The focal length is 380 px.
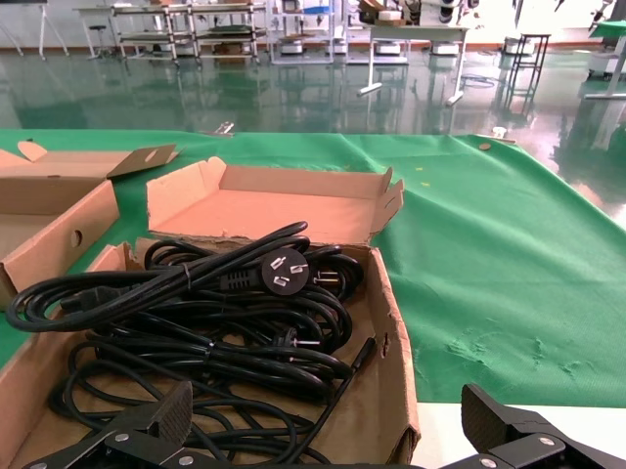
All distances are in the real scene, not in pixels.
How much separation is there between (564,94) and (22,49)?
19.413 feet

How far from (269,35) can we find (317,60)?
0.598 m

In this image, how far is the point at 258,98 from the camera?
3.401 metres

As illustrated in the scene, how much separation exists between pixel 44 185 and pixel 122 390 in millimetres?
362

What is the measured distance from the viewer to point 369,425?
0.255 m

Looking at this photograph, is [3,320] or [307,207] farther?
[307,207]

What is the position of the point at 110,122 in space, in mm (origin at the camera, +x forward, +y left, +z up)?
(2895, 1560, 865)

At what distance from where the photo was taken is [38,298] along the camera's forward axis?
0.260m

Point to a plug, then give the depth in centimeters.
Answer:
[285, 267], 30.0 centimeters

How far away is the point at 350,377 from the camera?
27.2 cm

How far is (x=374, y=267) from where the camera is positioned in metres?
0.325

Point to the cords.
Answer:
(197, 323)

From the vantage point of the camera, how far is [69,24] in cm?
438.6

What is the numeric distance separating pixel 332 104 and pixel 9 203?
117.91 inches

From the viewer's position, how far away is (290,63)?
433.6 centimetres

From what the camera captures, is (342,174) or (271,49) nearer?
(342,174)

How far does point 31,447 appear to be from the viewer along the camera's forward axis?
253 mm

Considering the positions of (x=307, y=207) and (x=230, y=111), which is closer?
(x=307, y=207)

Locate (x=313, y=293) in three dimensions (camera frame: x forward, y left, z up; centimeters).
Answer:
(32.0, 0.1, -4.8)
